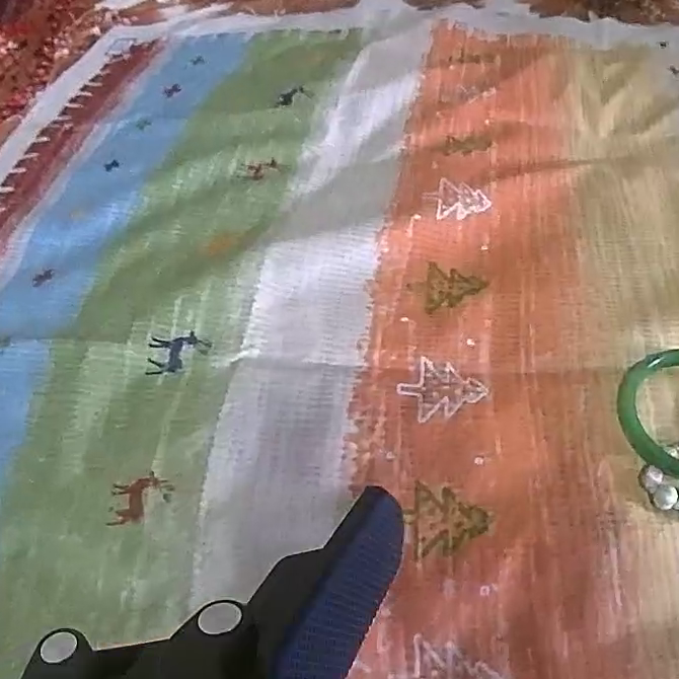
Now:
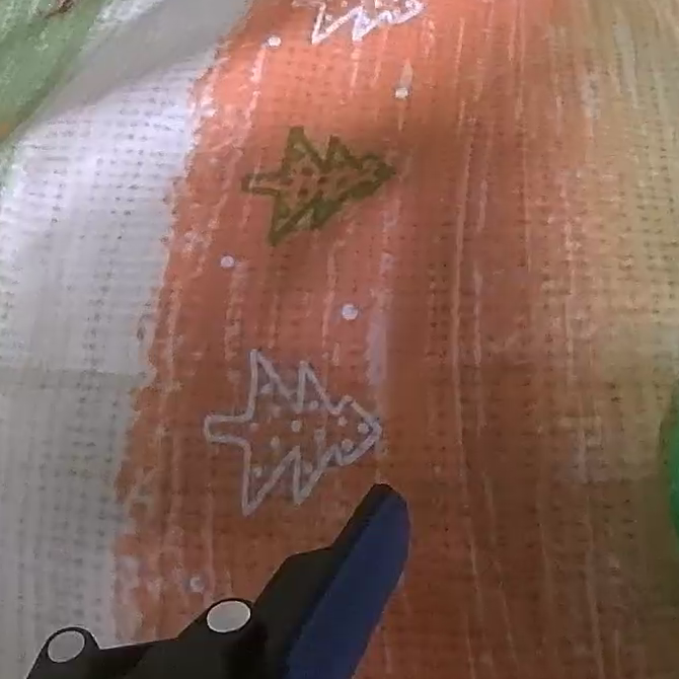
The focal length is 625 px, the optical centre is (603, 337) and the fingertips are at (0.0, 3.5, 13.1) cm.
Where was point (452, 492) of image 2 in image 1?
[523, 414]
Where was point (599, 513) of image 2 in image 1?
[591, 423]
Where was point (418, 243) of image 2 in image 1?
[502, 315]
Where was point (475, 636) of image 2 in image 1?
[533, 474]
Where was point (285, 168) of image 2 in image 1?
[429, 280]
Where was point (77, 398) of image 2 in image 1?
[320, 374]
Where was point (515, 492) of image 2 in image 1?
[552, 415]
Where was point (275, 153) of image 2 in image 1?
[422, 273]
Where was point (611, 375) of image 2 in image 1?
[595, 368]
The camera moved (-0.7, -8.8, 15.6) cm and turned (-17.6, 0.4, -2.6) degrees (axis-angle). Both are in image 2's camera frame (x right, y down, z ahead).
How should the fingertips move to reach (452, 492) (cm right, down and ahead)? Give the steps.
Match in image 1: (523, 414)
Lens distortion: small
Without the rotation = (523, 414) rotated by (17.6, -0.4, 2.6) degrees = (519, 216)
Disparity in y = 216 - 492 = -276 px
Pixels from centre = 216 - 337 = -121 px
Depth = (focal length × move down - pixels from centre × move ahead) / disparity = (625 × (-8.8) - (-121) × 15.6) / (-276) = (-5500 - (-1887.6)) / (-276) = -3612.4 / (-276) = 13.1 cm
Right of the camera ≈ -3.3 cm
Down from the camera ≈ 3.4 cm
From the fingertips = (right, down, depth) - fingertips = (-3.3, 3.4, 13.1) - (0.0, 3.5, 13.1) = (-3.3, -0.1, 0.0) cm
Would the fingertips close on that exact spot? maybe
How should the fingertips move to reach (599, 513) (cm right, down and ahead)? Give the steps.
Match in image 1: (591, 423)
Lens distortion: small
Without the rotation = (591, 423) rotated by (17.6, -0.4, 2.6) degrees = (587, 229)
Disparity in y = 229 - 513 = -284 px
Pixels from centre = 229 - 337 = -108 px
Depth = (focal length × move down - pixels from centre × move ahead) / disparity = (625 × (-8.8) - (-108) × 15.6) / (-284) = (-5500 - (-1684.8)) / (-284) = -3815.2 / (-284) = 13.4 cm
Right of the camera = (x - centre x) × depth / focal length = (599 - 603) × 13.4 / 625 = -0.1 cm
Down from the camera = (y - centre y) × depth / focal length = (513 - 337) × 13.4 / 625 = 3.8 cm
From the fingertips = (right, down, depth) - fingertips = (-0.1, 3.8, 13.4) - (0.0, 3.5, 13.1) = (-0.1, 0.3, 0.3) cm
Would the fingertips close on that exact spot? yes
